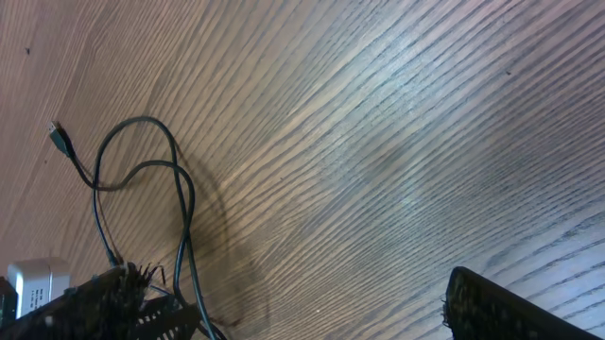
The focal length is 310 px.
Q1. fingertips—the plug seen at (61, 140) distance?
A. 41.5 cm
B. 8.9 cm
C. 19.2 cm
A1. A

